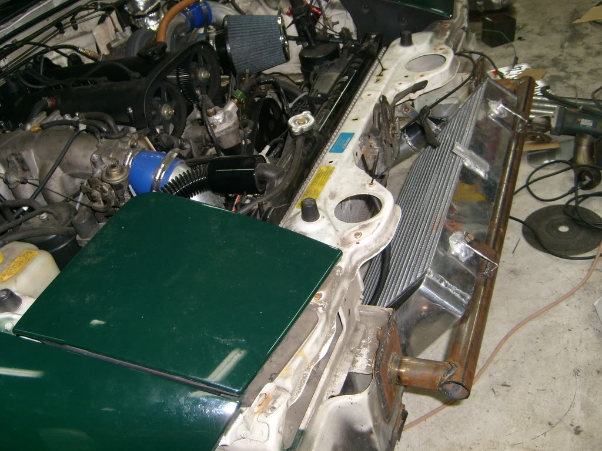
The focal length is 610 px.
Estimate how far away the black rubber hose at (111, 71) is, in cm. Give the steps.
Endpoints: (82, 74), (140, 74)
True span ~ 12.7 cm
Apparent span = 140 - 82 = 58 px
Distance = focal length * true span / apparent span = 610 * 12.7 / 58 = 133.6 cm
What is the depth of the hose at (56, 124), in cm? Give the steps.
Endpoints: (40, 124), (78, 124)
True span ~ 7.6 cm
Apparent span = 78 - 40 = 38 px
Distance = focal length * true span / apparent span = 610 * 7.6 / 38 = 122.0 cm
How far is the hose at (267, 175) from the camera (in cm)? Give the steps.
Endpoints: (255, 173), (283, 173)
True span ~ 5.6 cm
Apparent span = 283 - 255 = 28 px
Distance = focal length * true span / apparent span = 610 * 5.6 / 28 = 122.0 cm
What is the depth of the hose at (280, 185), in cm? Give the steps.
Endpoints: (302, 136), (241, 214)
True span ~ 18.6 cm
Apparent span = sqrt((302 - 241)**2 + (214 - 136)**2) = 99 px
Distance = focal length * true span / apparent span = 610 * 18.6 / 99 = 114.6 cm
